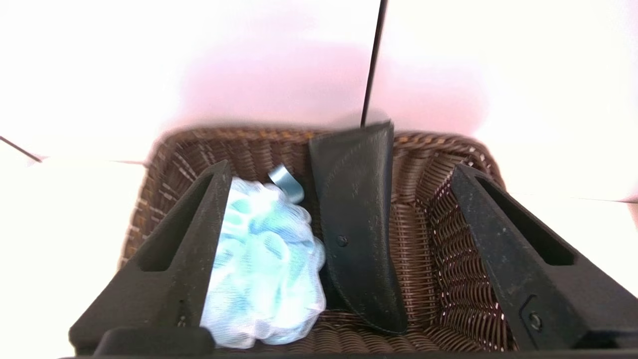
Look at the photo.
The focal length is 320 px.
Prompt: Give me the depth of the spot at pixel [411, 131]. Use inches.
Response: 11.4in or so.

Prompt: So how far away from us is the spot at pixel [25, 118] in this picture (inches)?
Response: It's about 13.1in away.

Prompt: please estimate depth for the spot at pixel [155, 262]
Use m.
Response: Approximately 0.079m.

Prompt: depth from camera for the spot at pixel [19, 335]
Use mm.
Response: The depth is 323mm.

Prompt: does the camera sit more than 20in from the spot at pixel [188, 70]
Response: Nope

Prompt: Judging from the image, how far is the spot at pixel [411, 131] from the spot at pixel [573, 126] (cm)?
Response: About 13.1cm.

